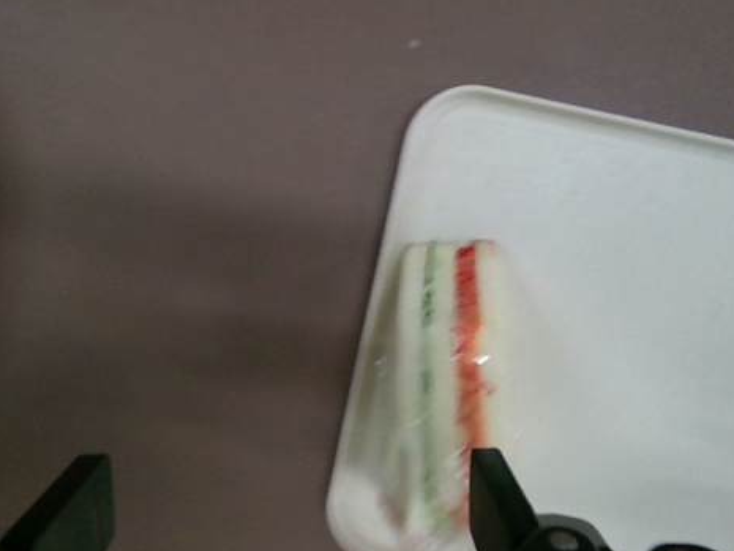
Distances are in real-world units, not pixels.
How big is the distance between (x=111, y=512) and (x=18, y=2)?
0.299 metres

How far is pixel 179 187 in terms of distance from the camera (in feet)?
1.104

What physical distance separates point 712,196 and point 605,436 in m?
0.142

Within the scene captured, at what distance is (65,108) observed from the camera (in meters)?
0.333

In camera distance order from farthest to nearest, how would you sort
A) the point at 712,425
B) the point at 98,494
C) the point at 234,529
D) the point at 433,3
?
the point at 234,529, the point at 712,425, the point at 433,3, the point at 98,494

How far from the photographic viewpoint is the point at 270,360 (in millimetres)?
348

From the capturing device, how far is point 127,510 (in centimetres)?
36.8

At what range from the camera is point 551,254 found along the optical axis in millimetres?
326

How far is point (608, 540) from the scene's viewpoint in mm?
348

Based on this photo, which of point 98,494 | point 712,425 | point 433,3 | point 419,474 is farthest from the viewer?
point 712,425

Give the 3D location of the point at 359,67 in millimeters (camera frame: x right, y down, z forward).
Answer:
(-4, -111, 320)

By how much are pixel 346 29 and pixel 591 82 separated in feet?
0.432

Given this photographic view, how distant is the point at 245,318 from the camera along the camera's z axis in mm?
345

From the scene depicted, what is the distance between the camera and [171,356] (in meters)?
0.352

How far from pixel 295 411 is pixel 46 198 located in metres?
0.183

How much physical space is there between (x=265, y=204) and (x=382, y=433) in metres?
0.139

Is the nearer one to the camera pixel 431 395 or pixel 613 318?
pixel 431 395

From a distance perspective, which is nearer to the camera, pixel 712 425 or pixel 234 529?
pixel 712 425

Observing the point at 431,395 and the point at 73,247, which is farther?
the point at 73,247

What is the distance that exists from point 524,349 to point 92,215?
25.0 centimetres

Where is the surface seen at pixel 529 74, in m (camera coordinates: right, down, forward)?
(0.085, -0.105, 0.315)

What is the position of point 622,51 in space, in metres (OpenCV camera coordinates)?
(0.133, -0.116, 0.309)

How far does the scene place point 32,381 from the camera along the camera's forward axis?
35.9cm
